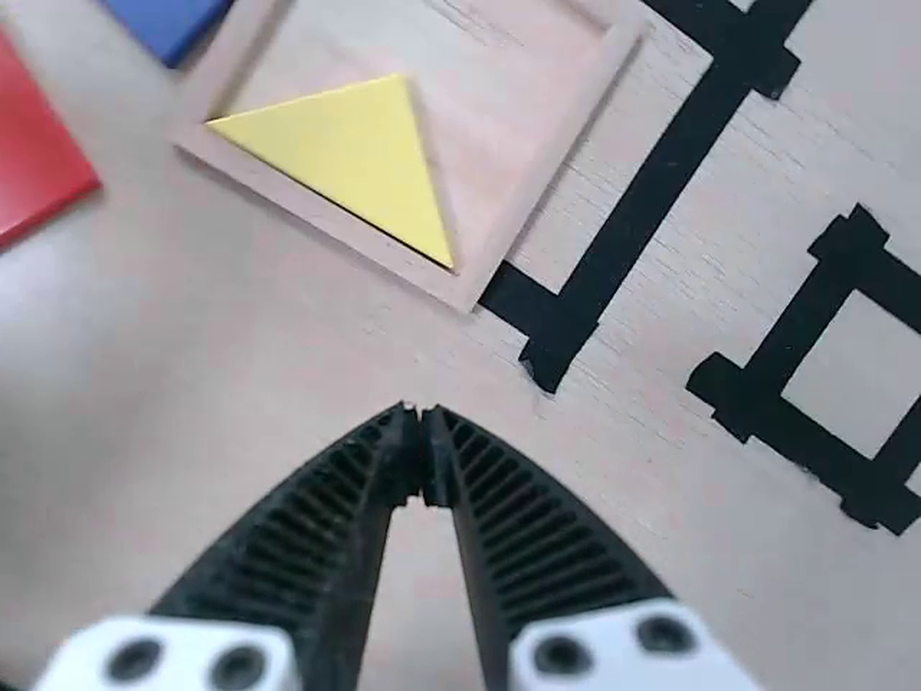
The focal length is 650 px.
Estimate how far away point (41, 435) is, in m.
0.236
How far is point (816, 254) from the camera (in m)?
0.252
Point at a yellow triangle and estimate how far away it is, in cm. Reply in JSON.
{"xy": [359, 150], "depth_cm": 22.7}
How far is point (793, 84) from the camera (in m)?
0.242
